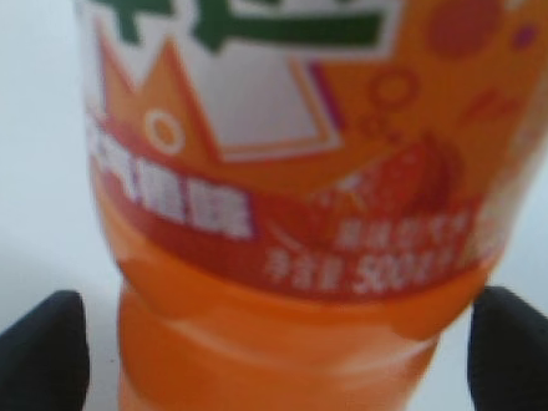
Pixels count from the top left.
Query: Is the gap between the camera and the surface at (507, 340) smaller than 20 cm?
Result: yes
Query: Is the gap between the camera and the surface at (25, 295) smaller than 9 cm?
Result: no
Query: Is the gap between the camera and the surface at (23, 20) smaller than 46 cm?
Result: yes
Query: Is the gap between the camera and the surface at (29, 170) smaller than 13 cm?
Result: no
